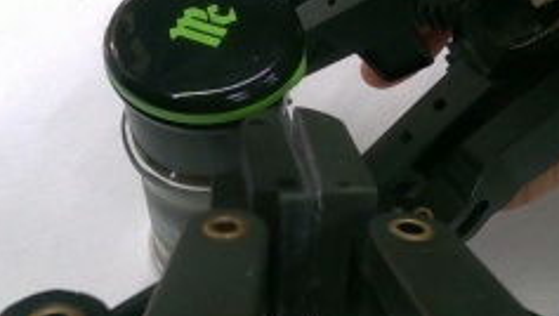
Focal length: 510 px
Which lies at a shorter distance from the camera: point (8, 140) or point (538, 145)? point (538, 145)
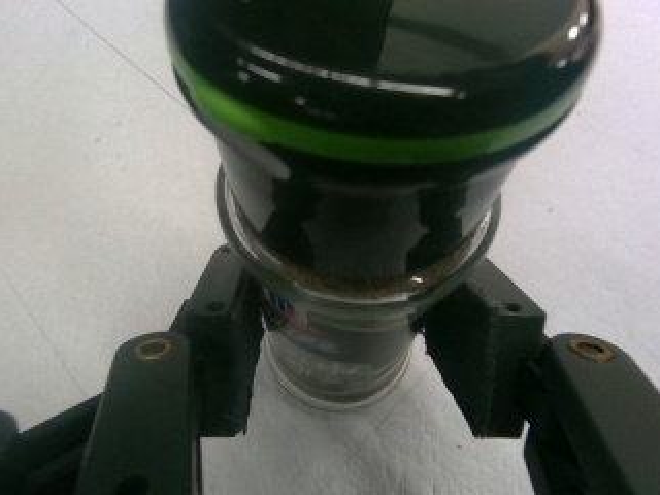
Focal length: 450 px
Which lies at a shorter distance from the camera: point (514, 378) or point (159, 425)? point (159, 425)
